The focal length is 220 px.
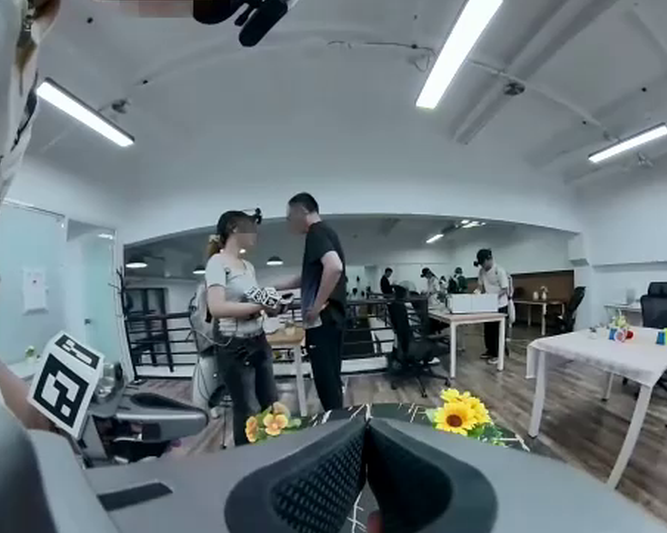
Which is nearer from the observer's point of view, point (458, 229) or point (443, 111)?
point (443, 111)

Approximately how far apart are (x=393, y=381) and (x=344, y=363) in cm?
83.4

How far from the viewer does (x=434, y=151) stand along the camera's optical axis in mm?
3179

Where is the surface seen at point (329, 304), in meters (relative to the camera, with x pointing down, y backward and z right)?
(0.243, -1.410, -0.026)

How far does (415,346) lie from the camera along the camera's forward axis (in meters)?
2.128

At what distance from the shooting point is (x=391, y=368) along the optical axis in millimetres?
2631

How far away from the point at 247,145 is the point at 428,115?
2672 mm

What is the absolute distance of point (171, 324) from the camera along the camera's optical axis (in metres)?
3.334

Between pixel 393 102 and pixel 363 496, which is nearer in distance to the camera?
pixel 363 496

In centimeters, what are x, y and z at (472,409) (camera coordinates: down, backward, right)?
(29.7, -35.1, 29.3)

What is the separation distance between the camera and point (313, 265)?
4.635 feet

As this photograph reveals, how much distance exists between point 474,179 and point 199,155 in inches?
166.36

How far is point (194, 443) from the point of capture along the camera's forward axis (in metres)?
1.357

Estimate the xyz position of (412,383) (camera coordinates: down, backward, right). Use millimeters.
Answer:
(1393, -2322, 937)

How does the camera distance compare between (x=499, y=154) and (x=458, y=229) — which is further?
(x=458, y=229)

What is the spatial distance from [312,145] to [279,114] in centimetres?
72.3

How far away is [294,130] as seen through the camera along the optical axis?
3.146 meters

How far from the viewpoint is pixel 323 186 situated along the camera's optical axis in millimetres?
3106

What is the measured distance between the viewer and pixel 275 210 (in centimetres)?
306.6

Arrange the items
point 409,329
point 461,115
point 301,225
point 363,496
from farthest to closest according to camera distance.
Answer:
1. point 461,115
2. point 409,329
3. point 301,225
4. point 363,496

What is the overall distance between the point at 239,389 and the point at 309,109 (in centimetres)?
362.9

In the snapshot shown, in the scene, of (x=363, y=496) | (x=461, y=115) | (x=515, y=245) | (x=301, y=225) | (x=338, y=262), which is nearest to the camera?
(x=363, y=496)

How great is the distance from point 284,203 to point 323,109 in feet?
5.109
